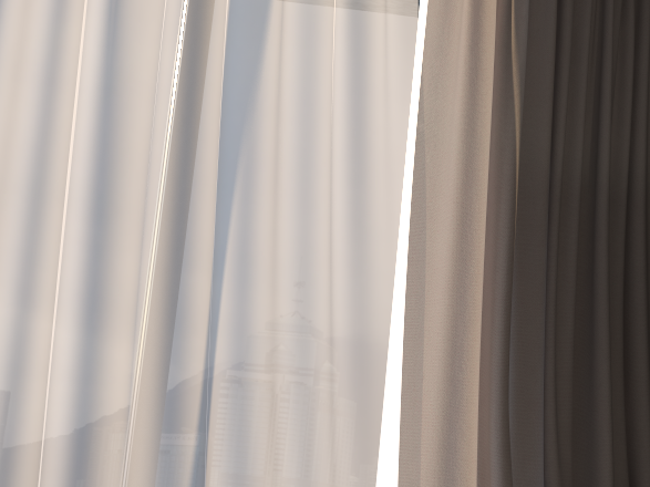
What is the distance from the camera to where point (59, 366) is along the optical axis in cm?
237

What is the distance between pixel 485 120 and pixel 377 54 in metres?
0.38

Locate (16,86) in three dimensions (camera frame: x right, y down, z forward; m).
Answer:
(-0.68, -0.35, 2.33)

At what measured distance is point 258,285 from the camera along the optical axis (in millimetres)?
2551

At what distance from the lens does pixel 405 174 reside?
284cm

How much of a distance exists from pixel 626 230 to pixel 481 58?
80cm

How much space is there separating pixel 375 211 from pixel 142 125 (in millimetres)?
688

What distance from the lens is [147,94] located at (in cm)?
243

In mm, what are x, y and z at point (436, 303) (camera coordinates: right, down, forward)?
(323, 175, 2804)

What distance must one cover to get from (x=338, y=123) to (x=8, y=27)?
88 cm

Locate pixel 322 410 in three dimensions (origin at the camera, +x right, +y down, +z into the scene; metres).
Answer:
(0.00, 0.44, 2.61)

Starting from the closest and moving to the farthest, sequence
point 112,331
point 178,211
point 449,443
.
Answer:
point 112,331
point 178,211
point 449,443

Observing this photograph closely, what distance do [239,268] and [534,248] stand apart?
3.06ft

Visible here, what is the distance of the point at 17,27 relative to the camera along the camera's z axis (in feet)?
7.66

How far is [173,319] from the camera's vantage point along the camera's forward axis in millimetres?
2466

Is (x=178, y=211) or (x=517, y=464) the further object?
(x=517, y=464)

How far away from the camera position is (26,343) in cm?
226

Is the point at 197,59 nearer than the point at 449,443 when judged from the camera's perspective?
Yes

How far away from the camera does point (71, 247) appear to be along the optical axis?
242 cm

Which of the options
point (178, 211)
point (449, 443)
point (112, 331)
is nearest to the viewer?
point (112, 331)

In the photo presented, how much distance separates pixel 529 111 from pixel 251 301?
3.66 feet

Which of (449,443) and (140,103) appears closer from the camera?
(140,103)

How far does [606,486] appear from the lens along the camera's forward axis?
2825 millimetres
